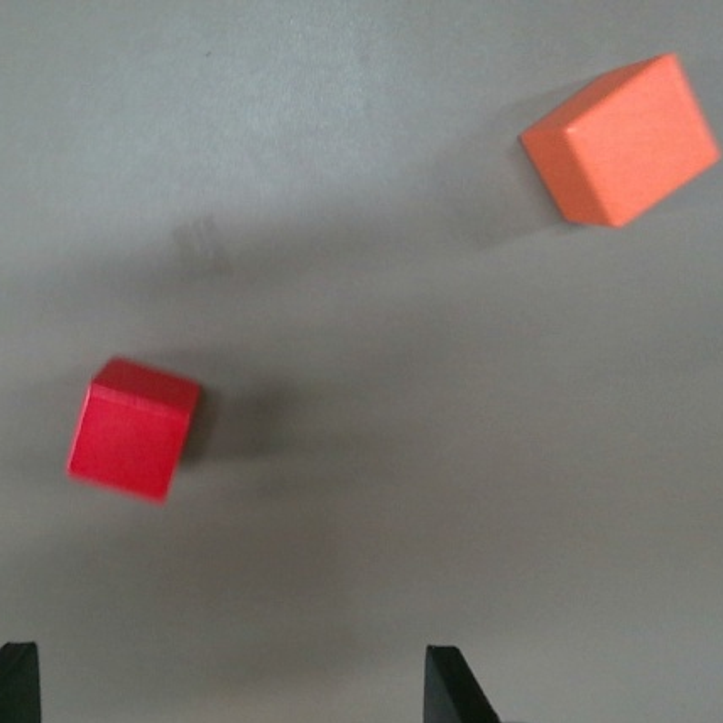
**gripper axis vs the red block: inside 1.3 inches?
a) No
b) Yes**
a)

**How far forward along the tool axis does the red block sit relative to the gripper's fingertips?
a) 5 inches
b) 10 inches**
a)

